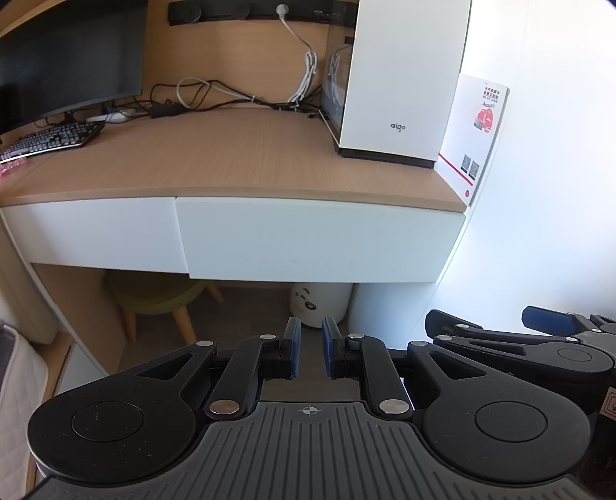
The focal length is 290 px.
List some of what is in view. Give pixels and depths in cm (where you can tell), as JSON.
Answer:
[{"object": "green stool", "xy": [154, 296], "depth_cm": 83.8}, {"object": "wood-topped desk", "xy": [239, 154], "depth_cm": 49.5}, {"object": "dark monitor", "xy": [69, 54]}, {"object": "black keyboard", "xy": [54, 140]}]

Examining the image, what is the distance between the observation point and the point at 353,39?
1.238 ft

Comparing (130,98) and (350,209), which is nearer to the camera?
(350,209)

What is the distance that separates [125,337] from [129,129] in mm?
861

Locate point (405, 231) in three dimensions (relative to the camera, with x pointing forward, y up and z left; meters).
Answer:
(0.454, 0.042, -0.160)

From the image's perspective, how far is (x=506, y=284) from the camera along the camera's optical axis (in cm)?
34.2

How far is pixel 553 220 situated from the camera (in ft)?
0.823

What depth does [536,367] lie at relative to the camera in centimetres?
8.3

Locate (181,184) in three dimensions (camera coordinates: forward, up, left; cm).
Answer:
(39.1, 11.0, 19.0)

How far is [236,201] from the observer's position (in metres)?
0.400

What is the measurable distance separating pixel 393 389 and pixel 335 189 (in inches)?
14.62

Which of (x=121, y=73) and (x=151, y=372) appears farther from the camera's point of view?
(x=121, y=73)

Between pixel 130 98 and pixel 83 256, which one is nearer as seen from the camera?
pixel 83 256

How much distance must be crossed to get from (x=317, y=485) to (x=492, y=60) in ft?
1.753

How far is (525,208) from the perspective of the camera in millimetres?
302

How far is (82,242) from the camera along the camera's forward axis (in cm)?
42.3

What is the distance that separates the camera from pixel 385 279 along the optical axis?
0.522 m

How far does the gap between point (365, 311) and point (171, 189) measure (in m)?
0.823
